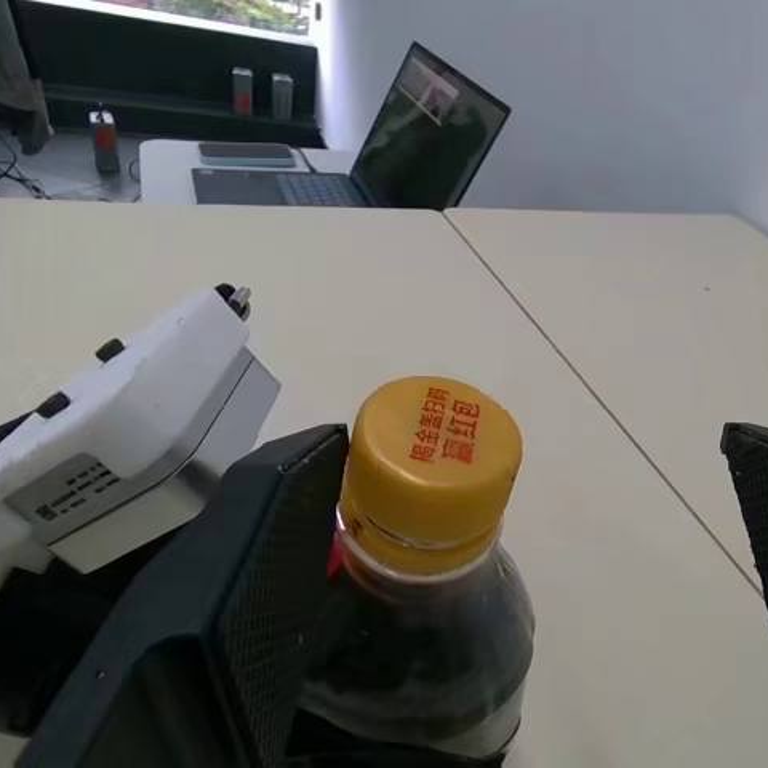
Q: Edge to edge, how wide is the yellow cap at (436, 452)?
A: 2.6 cm
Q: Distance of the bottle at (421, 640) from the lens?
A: 11.2 cm
